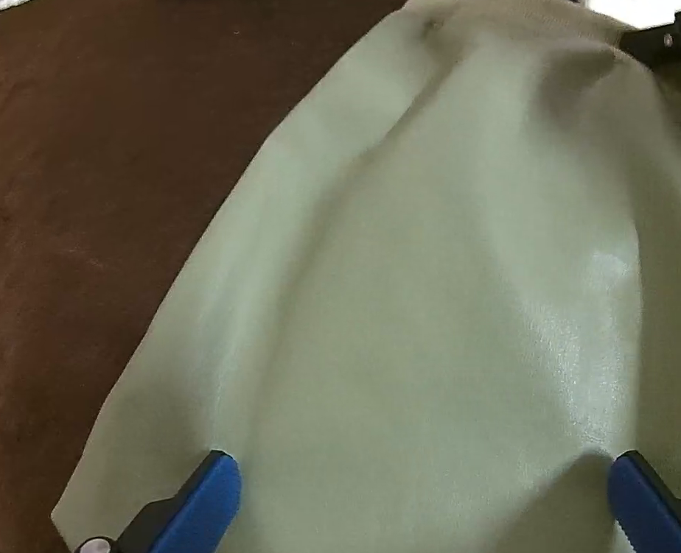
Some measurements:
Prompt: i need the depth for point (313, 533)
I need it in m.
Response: The camera is 0.09 m from point (313, 533).

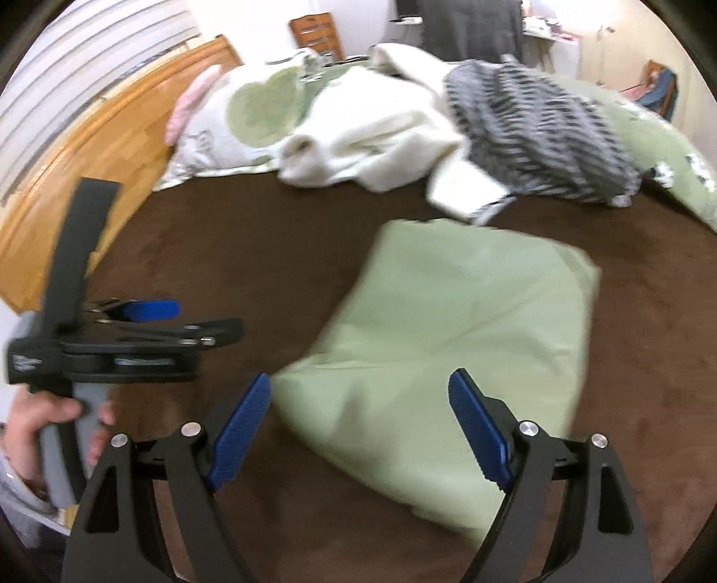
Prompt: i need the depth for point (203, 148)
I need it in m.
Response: The camera is 0.66 m from point (203, 148).

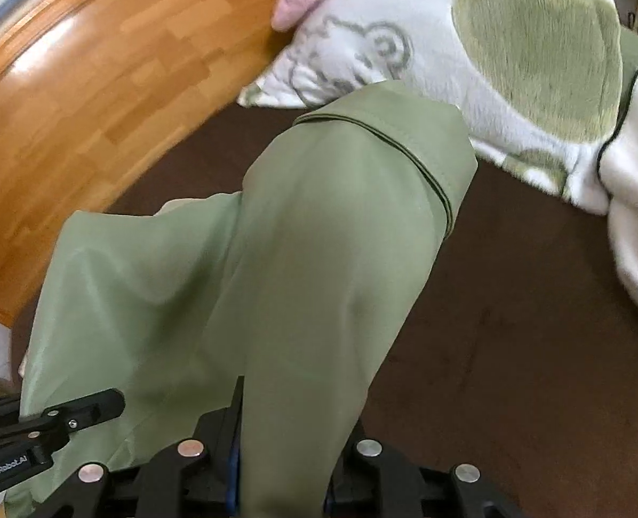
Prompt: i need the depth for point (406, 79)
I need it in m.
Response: The camera is 0.39 m from point (406, 79).

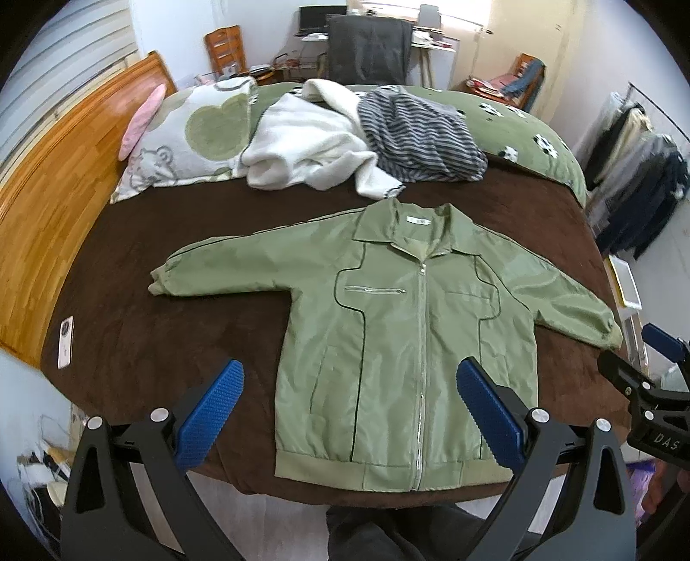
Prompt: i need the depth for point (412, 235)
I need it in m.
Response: The camera is 0.63 m from point (412, 235).

